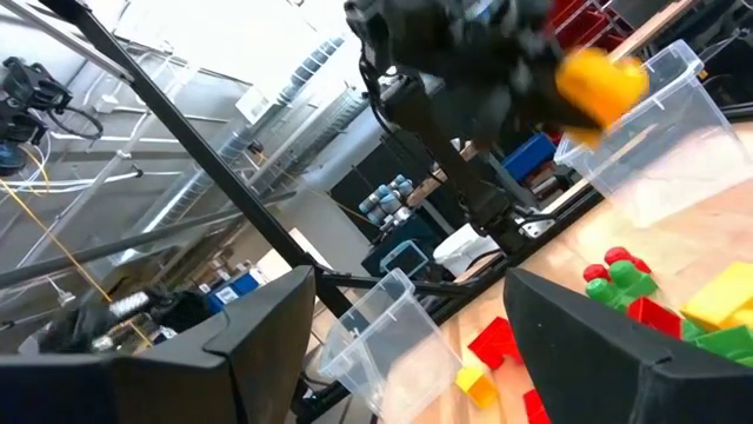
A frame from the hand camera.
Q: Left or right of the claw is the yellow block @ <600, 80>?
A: Right.
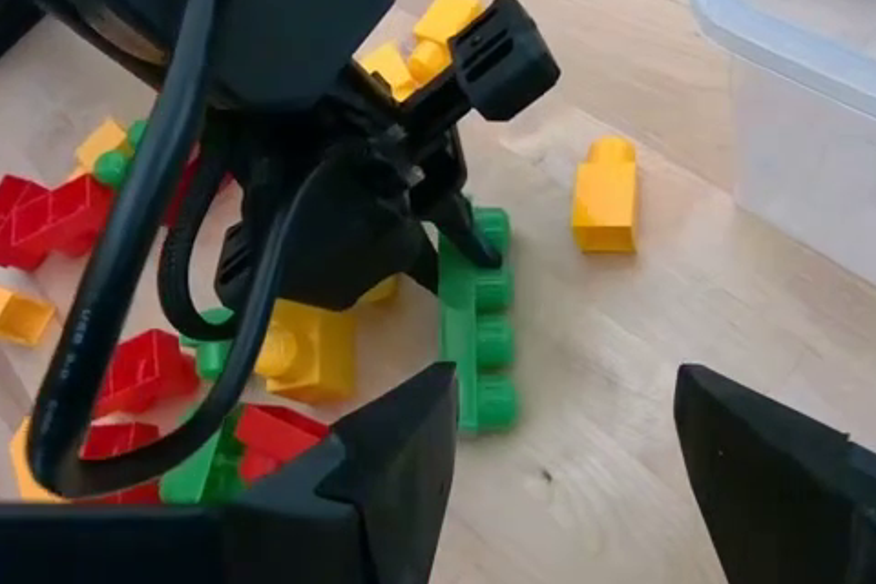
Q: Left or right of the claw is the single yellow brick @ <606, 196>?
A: Right.
